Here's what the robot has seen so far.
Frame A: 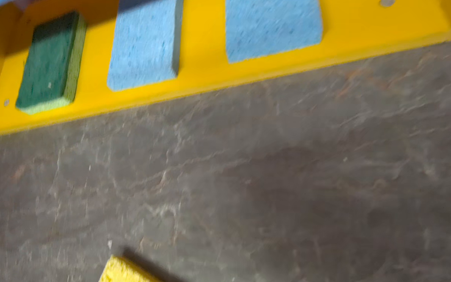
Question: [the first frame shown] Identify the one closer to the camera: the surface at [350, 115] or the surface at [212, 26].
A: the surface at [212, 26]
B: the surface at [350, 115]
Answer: B

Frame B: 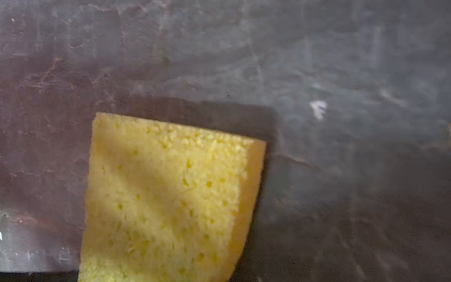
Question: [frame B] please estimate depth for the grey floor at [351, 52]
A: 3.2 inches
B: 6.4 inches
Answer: A

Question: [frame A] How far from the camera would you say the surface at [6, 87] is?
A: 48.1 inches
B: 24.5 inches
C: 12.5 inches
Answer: C

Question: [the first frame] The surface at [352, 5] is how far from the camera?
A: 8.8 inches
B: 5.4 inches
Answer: A

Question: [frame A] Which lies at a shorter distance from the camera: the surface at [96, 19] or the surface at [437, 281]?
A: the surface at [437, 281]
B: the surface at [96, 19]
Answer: A

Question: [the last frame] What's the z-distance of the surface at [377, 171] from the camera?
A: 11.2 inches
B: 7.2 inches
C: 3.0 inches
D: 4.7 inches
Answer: C

